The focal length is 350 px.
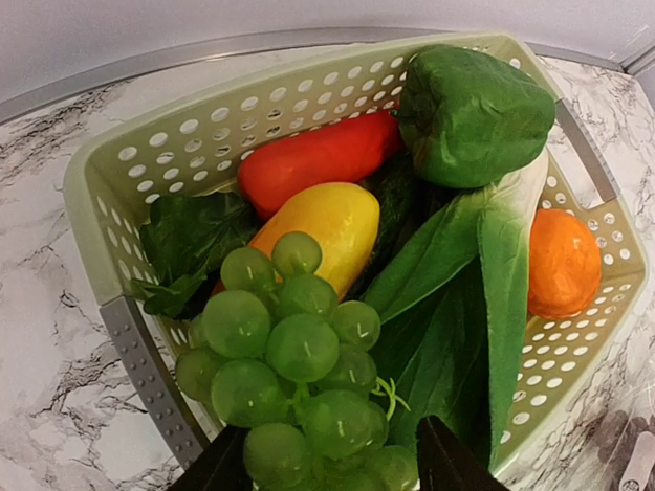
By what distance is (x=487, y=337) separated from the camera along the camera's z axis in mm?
120

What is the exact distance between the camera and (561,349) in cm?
17.8

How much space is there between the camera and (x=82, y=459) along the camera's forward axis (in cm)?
15.0

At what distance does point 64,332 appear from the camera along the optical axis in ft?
0.550

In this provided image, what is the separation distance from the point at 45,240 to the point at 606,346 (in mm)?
346

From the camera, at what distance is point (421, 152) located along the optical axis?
176 mm

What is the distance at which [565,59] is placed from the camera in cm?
36.4

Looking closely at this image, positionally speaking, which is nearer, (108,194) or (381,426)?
(381,426)

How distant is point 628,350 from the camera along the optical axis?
266mm

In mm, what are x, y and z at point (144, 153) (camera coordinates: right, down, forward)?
(-81, -41, 139)

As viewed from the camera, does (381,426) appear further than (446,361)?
No

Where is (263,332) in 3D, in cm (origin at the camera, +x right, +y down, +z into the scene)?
(-1.8, 2.4, 9.4)

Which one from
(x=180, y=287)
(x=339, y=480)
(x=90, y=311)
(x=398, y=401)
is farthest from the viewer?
(x=90, y=311)

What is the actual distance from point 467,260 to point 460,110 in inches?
2.83

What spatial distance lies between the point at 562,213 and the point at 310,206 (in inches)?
6.77

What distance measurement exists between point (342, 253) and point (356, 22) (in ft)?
0.842

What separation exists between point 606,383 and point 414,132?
30.1 cm

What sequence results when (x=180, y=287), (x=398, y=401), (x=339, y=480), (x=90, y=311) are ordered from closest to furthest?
(x=339, y=480) → (x=398, y=401) → (x=180, y=287) → (x=90, y=311)

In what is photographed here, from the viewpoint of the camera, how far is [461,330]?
5.00 inches

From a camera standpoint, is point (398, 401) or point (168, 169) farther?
point (168, 169)

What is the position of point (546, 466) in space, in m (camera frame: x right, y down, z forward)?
(0.182, 0.183, 0.215)

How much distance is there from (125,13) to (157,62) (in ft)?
0.163

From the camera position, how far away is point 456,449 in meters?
0.069
